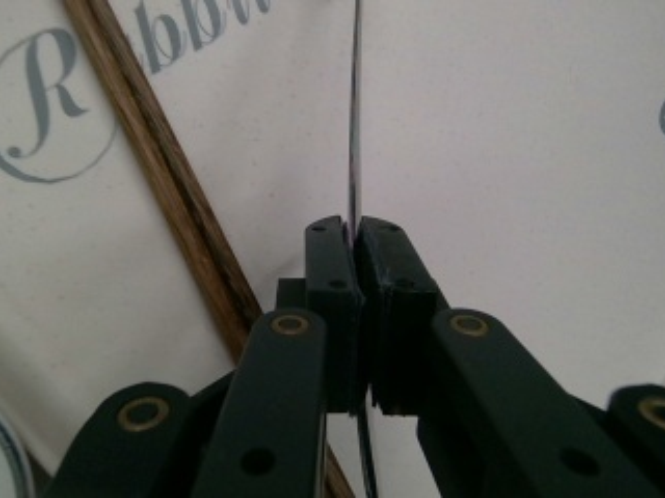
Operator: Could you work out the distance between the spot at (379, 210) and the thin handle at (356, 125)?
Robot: approx. 27 mm
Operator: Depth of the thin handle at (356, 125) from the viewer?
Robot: approx. 138 mm
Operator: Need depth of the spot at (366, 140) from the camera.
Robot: approx. 139 mm
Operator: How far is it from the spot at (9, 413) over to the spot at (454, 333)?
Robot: approx. 87 mm
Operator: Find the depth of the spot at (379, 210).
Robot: approx. 139 mm
